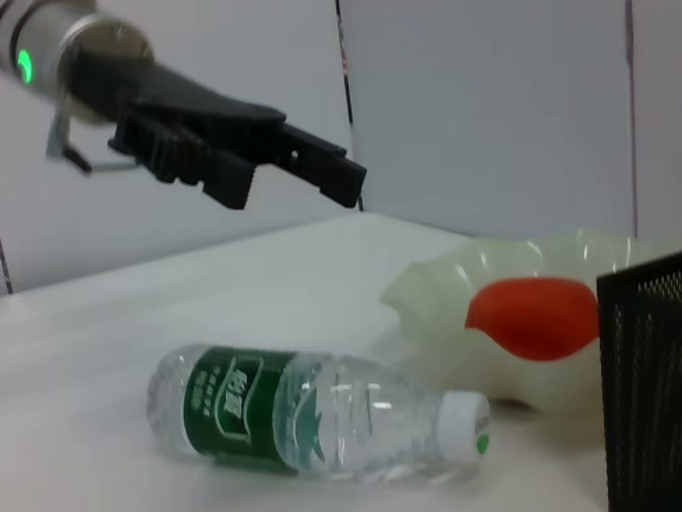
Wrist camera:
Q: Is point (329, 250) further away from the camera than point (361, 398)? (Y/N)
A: Y.
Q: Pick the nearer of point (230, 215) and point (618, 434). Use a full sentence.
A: Checking point (230, 215) against point (618, 434), the one with less depth is point (618, 434).
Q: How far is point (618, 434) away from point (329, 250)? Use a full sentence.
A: Measured in 3D, the distance from point (618, 434) to point (329, 250) is 52.6 centimeters.
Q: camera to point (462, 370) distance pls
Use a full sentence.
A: Point (462, 370) sits 46.4 centimeters from the camera.
